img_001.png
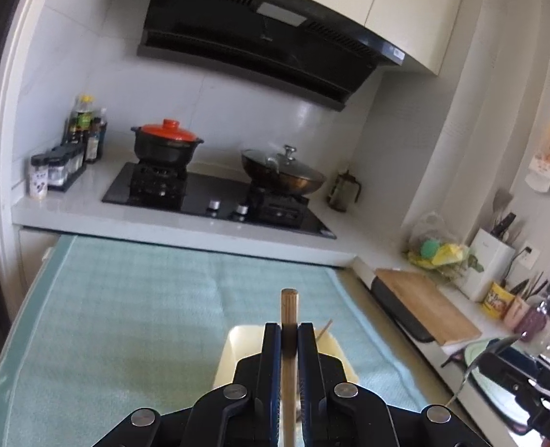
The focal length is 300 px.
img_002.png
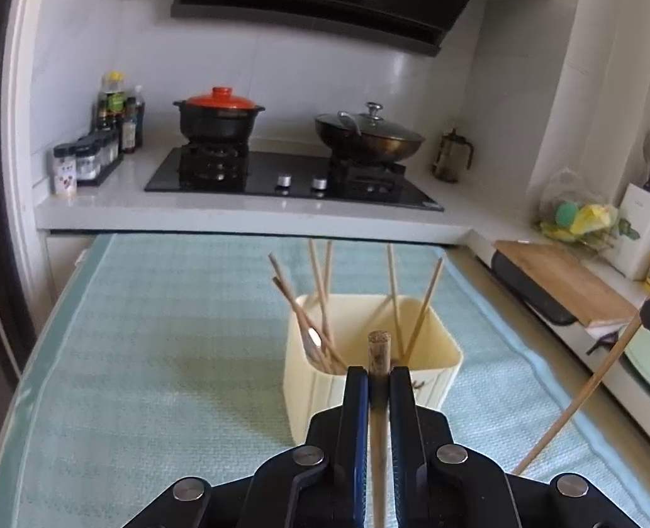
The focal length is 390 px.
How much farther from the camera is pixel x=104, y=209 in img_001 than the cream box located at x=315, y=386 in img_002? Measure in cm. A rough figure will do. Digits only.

36

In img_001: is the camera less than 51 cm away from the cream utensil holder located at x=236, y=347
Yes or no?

Yes

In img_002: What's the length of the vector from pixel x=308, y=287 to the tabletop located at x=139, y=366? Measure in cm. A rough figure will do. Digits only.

32

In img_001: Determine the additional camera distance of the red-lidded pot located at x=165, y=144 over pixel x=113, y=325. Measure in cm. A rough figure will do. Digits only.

40

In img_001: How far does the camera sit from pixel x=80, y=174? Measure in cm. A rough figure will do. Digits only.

83

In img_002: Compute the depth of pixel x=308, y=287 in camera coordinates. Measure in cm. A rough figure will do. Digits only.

67

